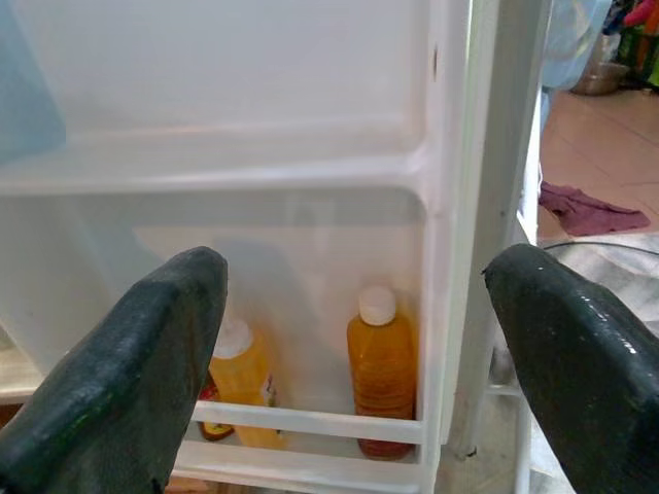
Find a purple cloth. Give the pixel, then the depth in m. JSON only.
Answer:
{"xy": [587, 211], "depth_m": 1.208}

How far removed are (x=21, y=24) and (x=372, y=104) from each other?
0.220 m

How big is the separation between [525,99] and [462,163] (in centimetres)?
9.3

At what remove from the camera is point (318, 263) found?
34.1 centimetres

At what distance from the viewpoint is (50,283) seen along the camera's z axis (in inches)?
14.49

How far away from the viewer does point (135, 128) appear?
0.929ft

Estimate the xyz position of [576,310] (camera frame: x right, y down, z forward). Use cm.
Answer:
(4.1, 1.1, 6.9)

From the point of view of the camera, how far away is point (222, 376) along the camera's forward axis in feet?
1.192

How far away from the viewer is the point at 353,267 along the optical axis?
1.102 feet

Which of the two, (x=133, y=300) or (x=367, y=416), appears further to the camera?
(x=367, y=416)

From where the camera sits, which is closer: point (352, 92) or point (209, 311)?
point (209, 311)

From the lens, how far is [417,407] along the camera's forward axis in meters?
0.364

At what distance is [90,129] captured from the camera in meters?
0.290

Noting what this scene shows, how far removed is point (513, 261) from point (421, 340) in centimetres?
21.7

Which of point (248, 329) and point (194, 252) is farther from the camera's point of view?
point (248, 329)

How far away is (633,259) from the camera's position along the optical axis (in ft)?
3.369

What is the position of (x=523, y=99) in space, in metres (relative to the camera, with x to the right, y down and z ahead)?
(0.118, -0.086, 0.254)

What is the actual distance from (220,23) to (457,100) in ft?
0.474
